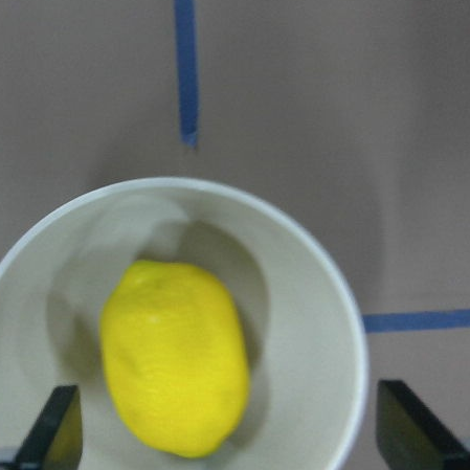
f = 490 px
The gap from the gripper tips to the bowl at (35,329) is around 10.4 cm.
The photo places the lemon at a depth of 19.3 cm.
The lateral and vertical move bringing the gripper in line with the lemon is 2.0 cm left and 0.9 cm up.
